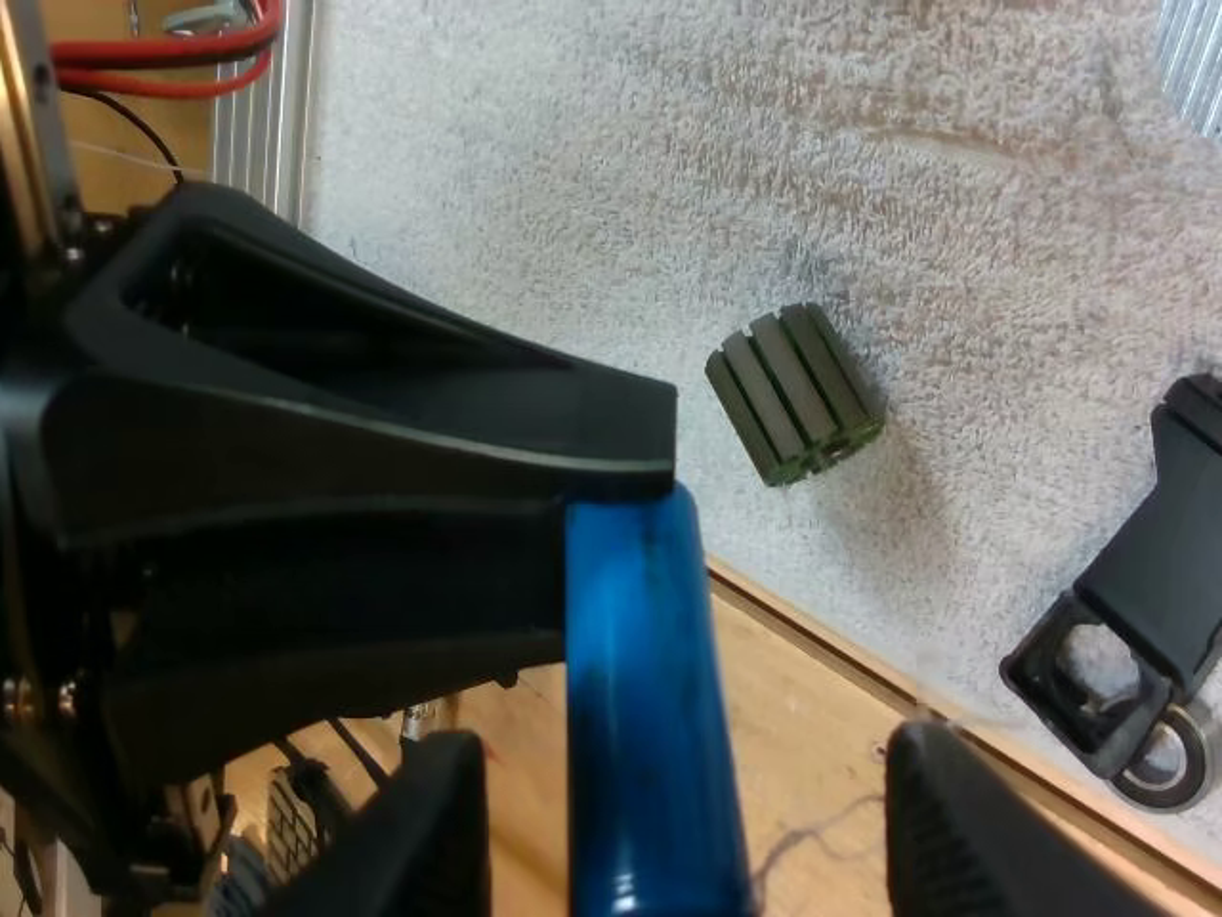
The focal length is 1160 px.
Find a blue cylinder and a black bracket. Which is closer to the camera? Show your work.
Blue cylinder: pixel (655, 822), depth ≈ 11.4 cm
Black bracket: pixel (1152, 583), depth ≈ 28.1 cm
Comparison: 11.4 < 28.1
Answer: blue cylinder
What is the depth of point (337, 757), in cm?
64.8
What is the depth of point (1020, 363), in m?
0.313
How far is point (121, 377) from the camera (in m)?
0.128
